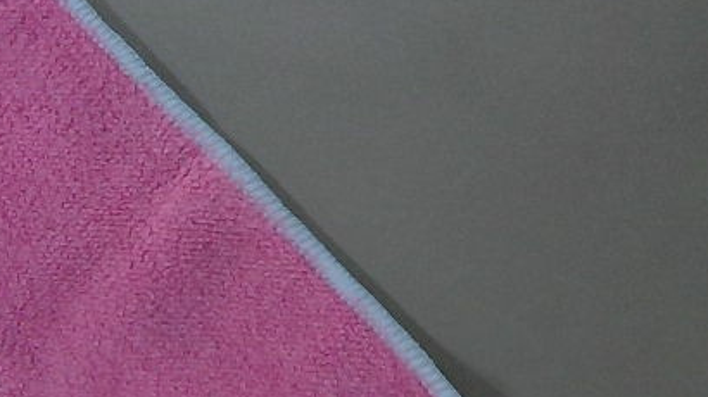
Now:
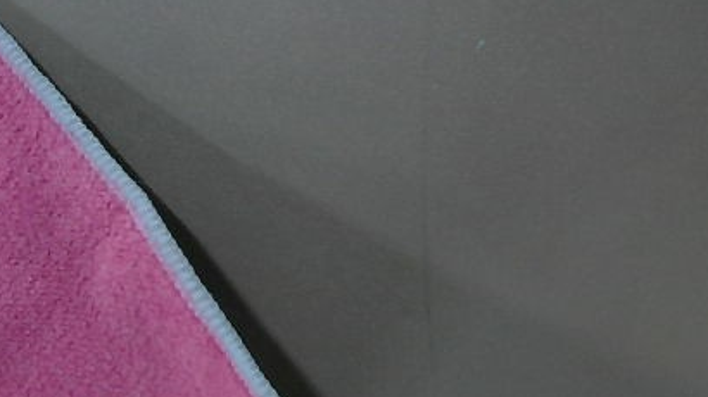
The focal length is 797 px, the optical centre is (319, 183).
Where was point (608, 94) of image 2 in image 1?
out of view
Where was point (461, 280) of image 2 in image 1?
out of view
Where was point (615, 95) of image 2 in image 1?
out of view
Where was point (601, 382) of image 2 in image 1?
out of view
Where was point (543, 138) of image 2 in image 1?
out of view
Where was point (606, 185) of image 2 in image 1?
out of view
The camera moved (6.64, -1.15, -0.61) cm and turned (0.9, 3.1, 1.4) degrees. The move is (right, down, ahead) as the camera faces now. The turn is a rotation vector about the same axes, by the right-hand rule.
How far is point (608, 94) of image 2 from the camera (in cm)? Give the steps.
Same point in image 1: out of view, so can't triangulate
Depth by eye ≈ 19.0 cm
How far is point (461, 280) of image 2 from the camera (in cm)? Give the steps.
Same point in image 1: out of view, so can't triangulate
Depth by eye ≈ 20.1 cm
